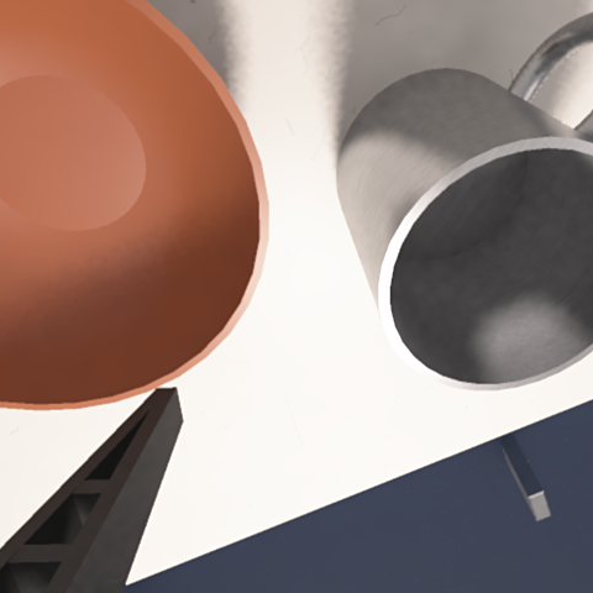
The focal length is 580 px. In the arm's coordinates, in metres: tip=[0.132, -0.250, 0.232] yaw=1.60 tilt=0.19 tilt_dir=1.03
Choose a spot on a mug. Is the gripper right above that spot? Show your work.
Mug: at (507, 225)
Going straight down, the gripper lands at: (326, 155)
Gap right in the picture ≈ 0.080 m
Gap up in the picture ≈ -0.037 m
Picture right, in the arm's axes = (cos(yaw), sin(yaw)) = (cos(1.60), sin(1.60)) = (-0.029, 1.000)
Picture up, in the arm's axes = (-sin(yaw), cos(yaw)) = (-1.000, -0.029)
Move = gap right × picture right + gap up × picture up = 0.080 × (-0.029, 1.000) + (-0.037) × (-1.000, -0.029) = (0.035, 0.081) m
Goal = tip + move = (0.132, -0.250) + (0.035, 0.081) = (0.167, -0.169) m
Distance to move = √(0.035² + 0.081²) = 0.088 m
Lined up (within 0.02 m)? 0.088 ≥ 0.02, so no
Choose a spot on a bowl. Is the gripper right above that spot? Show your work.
Bowl: at (35, 199)
Going straight down, the gripper lands at: (326, 155)
Gap right in the picture ≈ -0.115 m
Gap up in the picture ≈ -0.007 m
Picture right, in the arm's axes = (cos(yaw), sin(yaw)) = (cos(1.60), sin(1.60)) = (-0.029, 1.000)
Picture up, in the arm's axes = (-sin(yaw), cos(yaw)) = (-1.000, -0.029)
Move = gap right × picture right + gap up × picture up = -0.115 × (-0.029, 1.000) + (-0.007) × (-1.000, -0.029) = (0.010, -0.115) m
Goal = tip + move = (0.132, -0.250) + (0.010, -0.115) = (0.142, -0.365) m
Distance to move = √(0.010² + (-0.115)²) = 0.115 m
Lined up (within 0.02 m)? 0.115 ≥ 0.02, so no
